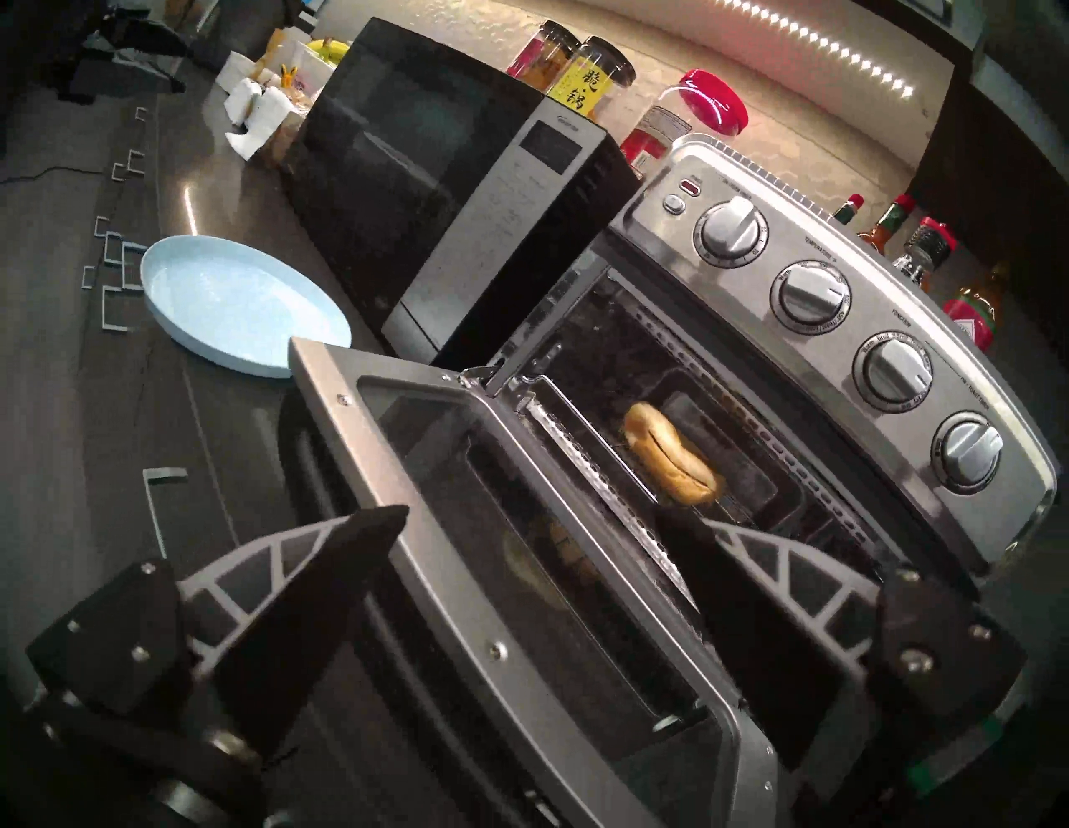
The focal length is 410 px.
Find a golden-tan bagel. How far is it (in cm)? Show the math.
Location: (681, 473)
Opposite edges: (626, 412), (711, 501)
Size in pixels = sqrt((711 - 626)^2 + (501 - 412)^2) = 123 px
Real size ≈ 9.5 cm
Depth = focal length * real size / size in pixels = 410 * 9.5 / 123 = 31.7 cm
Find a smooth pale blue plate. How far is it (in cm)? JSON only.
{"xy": [224, 300], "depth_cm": 31.7}
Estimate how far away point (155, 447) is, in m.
0.198
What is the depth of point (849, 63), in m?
0.395
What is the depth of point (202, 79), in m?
0.796
